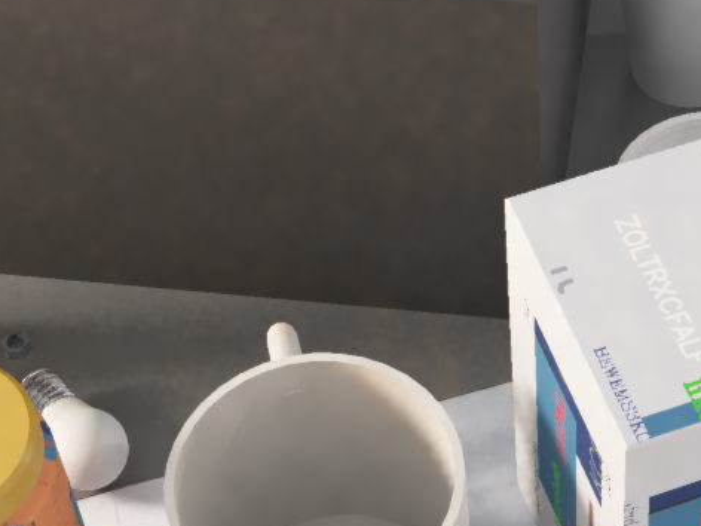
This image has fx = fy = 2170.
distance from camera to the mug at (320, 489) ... 744 millimetres
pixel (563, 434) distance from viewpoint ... 658 millimetres
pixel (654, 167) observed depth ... 640 millimetres
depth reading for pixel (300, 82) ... 720 millimetres
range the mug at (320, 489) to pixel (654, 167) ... 179 millimetres
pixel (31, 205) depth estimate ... 801 millimetres
